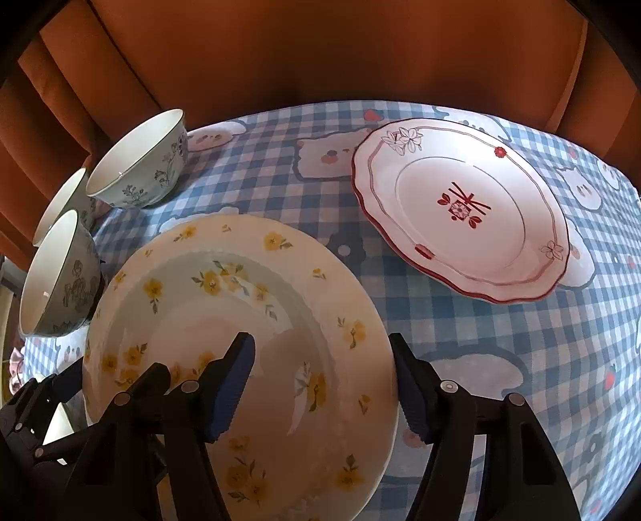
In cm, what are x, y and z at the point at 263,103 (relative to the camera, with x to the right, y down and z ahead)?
(-7.4, -22.6, 26.3)

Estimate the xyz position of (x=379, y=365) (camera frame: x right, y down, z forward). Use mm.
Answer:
(25, 37, 95)

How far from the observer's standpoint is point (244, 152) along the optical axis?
0.232m

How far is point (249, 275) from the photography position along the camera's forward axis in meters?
0.133

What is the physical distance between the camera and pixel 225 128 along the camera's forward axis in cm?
26.7

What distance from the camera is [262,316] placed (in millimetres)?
134

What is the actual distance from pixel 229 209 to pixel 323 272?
0.122 meters

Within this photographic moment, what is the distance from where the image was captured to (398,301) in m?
0.143

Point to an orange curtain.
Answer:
[321, 52]

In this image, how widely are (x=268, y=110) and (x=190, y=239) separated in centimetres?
24.0

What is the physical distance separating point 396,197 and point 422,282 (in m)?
0.063

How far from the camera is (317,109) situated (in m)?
0.252

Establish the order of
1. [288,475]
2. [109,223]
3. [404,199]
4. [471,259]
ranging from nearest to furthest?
[288,475] < [471,259] < [404,199] < [109,223]

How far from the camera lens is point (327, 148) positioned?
216 millimetres

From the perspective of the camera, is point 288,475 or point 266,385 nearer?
point 288,475

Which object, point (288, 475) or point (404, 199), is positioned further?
point (404, 199)

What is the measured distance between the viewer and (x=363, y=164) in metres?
0.153

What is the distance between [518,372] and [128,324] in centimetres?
25.9

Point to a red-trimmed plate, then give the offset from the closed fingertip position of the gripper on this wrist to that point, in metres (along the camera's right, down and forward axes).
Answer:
(461, 209), offset (0.106, -0.086, 0.030)
